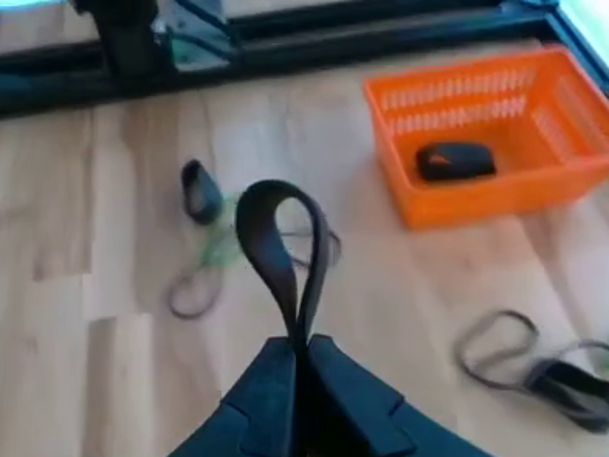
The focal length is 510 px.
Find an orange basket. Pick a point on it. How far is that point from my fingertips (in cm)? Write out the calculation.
Where the fingertips would meet: pixel (306, 358), depth ≈ 10.9 cm
Orange basket: pixel (519, 103), depth ≈ 39.0 cm
Forward = object depth - fingertip depth = 39.0 - 10.9 = 28.1 cm
Right of the fingertips ≈ 19.4 cm
Down from the fingertips ≈ -15.1 cm
Straight-line distance = sqrt(forward^2 + right^2 + down^2) = sqrt(28.1^2 + 19.4^2 + (-15.1)^2) = 37.3 cm
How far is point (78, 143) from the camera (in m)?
0.433
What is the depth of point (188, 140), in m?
0.425
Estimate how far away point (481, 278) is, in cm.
33.5
